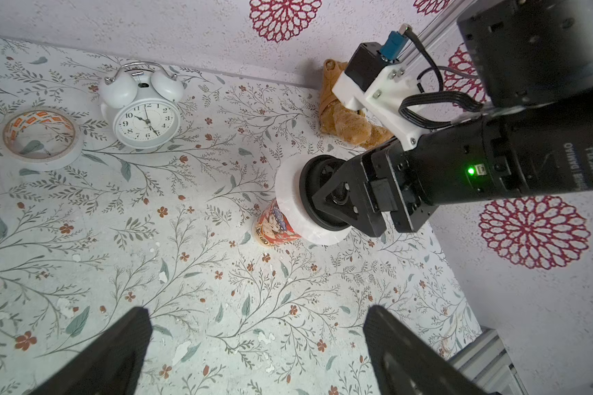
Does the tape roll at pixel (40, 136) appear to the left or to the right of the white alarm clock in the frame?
left
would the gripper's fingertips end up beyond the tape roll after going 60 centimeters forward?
yes
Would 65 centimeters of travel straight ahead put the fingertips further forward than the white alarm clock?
yes
